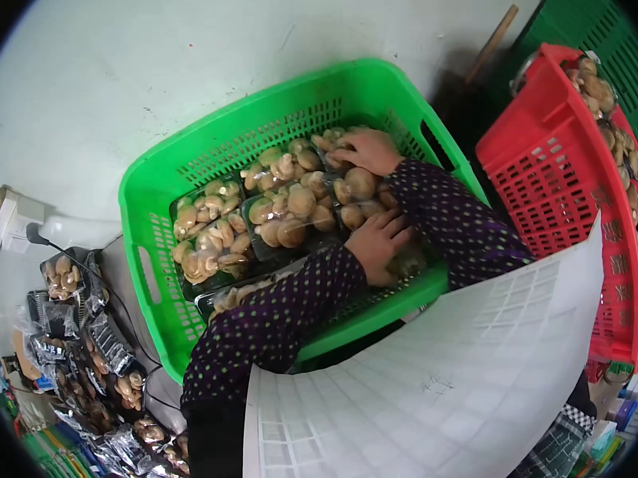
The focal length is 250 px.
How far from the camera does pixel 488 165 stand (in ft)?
1.25

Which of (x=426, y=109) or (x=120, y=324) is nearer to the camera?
(x=426, y=109)

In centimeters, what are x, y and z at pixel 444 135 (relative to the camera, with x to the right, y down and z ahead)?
(21.1, -17.4, 34.7)

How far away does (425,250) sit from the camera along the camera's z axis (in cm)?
41.2

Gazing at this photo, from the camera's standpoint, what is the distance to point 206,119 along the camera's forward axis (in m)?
0.36

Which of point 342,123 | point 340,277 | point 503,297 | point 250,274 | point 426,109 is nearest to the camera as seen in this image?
point 503,297

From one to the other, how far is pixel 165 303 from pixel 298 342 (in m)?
0.26

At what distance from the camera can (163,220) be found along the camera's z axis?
1.539 feet

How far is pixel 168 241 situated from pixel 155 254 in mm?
65

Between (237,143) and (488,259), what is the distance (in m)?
0.48

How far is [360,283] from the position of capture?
33.8 centimetres

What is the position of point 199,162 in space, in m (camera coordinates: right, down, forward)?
(-0.259, -0.162, 0.464)

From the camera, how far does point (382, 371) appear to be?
0.21 metres

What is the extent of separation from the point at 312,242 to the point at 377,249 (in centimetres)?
15.1

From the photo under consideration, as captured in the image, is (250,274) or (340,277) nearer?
(340,277)

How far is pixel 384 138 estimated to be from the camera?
1.326ft

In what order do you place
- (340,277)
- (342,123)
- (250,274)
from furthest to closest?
(342,123) > (250,274) > (340,277)

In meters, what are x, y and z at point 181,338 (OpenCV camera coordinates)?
(-0.246, 0.180, 0.363)

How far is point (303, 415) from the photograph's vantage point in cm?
16.6

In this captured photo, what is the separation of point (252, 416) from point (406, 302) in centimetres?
24.0

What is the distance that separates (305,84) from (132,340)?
0.77 metres

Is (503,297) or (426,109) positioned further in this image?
(426,109)

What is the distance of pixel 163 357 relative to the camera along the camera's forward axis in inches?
11.90
